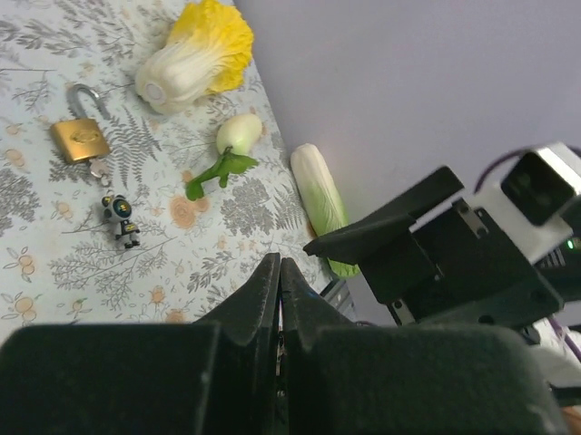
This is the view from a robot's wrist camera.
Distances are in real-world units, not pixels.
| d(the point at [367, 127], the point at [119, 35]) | 48.2 centimeters |
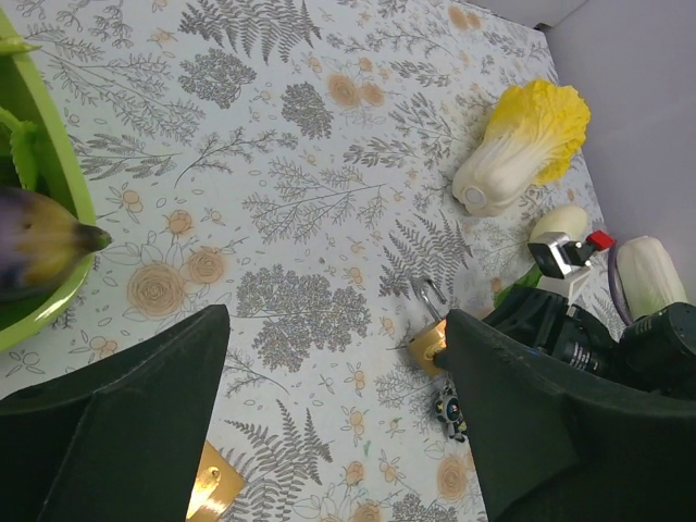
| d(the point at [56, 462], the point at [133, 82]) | 34.7 centimeters |
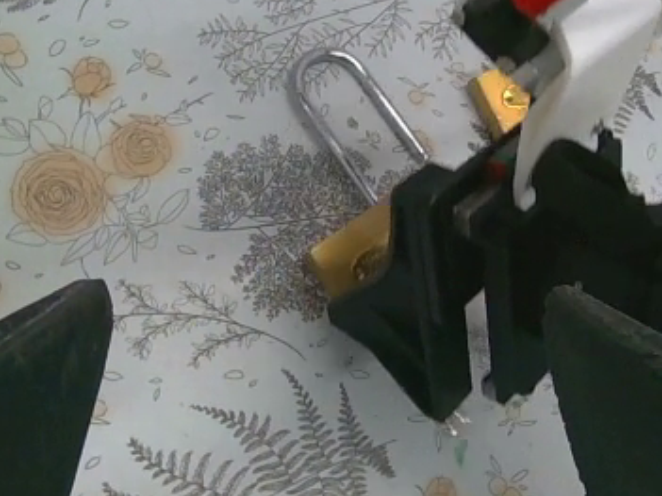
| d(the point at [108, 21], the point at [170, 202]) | 9.1 centimeters |
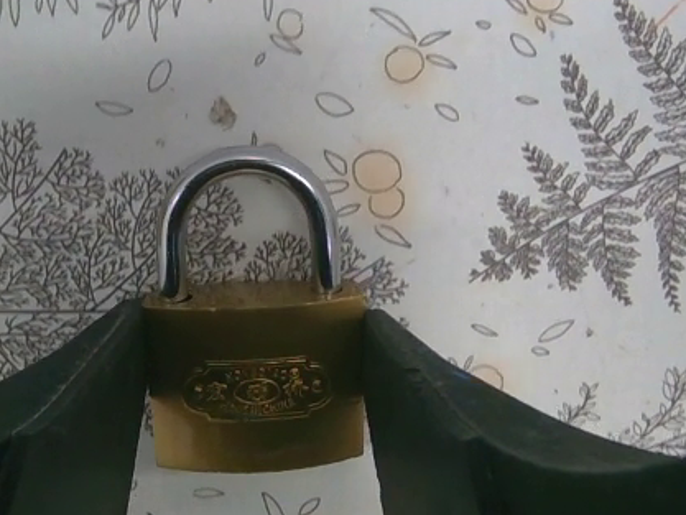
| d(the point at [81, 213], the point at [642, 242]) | 13.2 centimeters |
